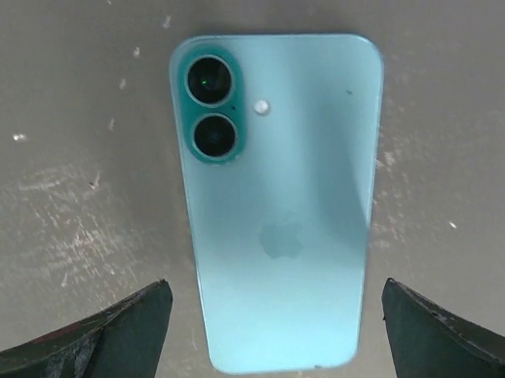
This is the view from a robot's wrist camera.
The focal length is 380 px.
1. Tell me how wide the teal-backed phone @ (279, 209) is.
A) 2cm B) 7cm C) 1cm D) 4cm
B) 7cm
